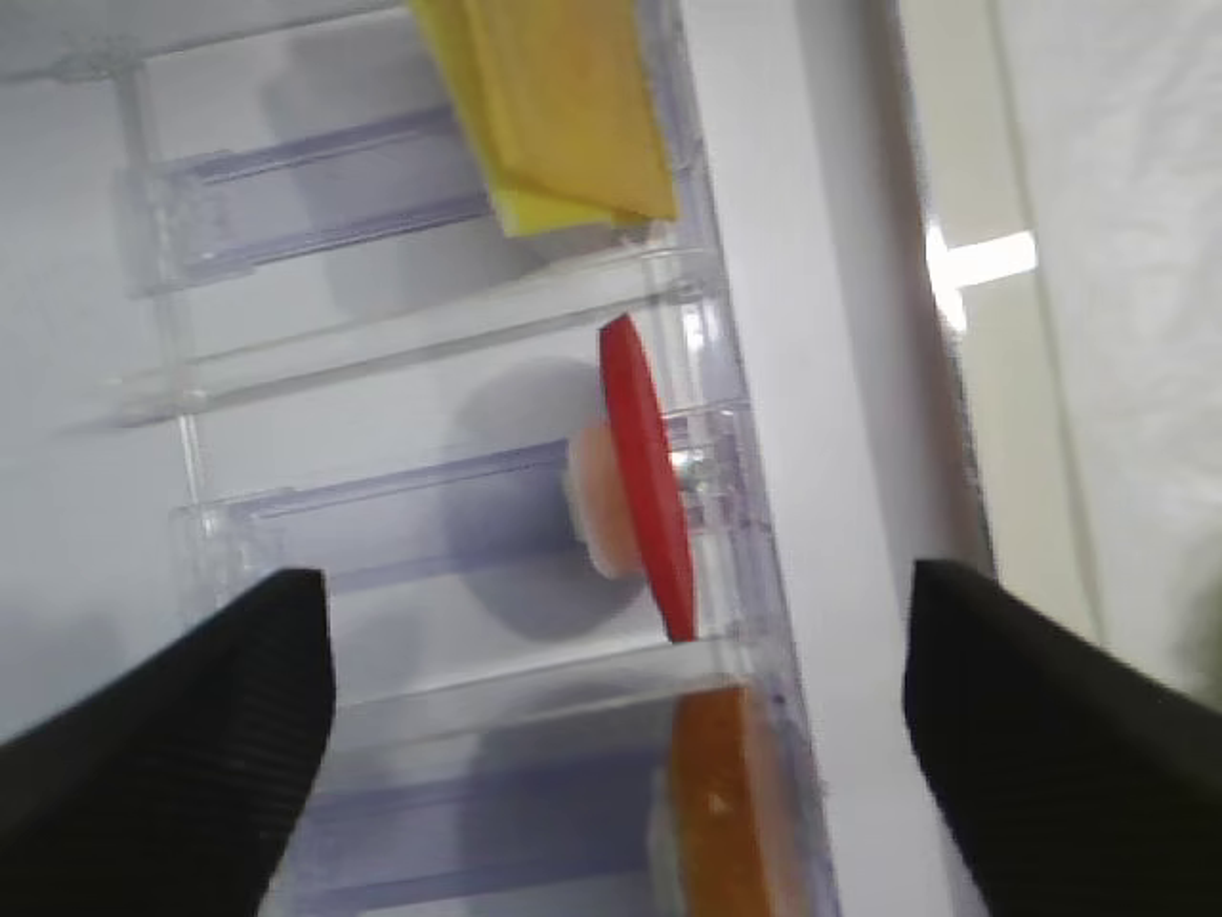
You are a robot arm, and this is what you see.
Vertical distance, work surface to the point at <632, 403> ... 75 mm
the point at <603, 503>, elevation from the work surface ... 59 mm
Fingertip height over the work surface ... 163 mm
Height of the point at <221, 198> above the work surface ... 0 mm
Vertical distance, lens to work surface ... 282 mm
